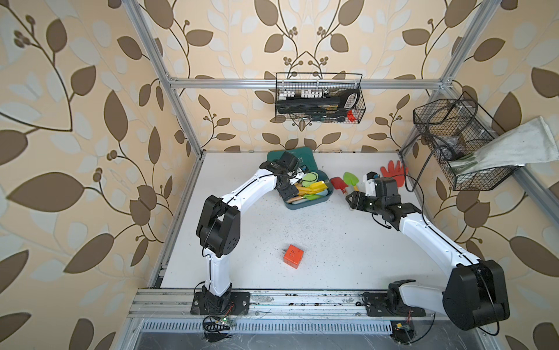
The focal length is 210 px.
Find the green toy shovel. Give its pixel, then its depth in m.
(351, 179), 1.080 m
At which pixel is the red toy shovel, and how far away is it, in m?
(337, 182), 1.088 m
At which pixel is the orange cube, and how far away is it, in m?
(293, 256), 0.808 m
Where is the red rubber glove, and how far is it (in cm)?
(392, 171), 114.1 cm
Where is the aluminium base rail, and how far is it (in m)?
(292, 302), 0.765 m
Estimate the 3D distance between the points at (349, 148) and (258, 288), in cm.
86.5
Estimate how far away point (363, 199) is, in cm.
77.2
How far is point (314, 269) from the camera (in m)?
0.841
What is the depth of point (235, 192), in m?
0.551
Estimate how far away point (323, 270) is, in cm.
83.6
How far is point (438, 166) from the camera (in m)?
0.759
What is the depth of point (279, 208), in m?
0.997
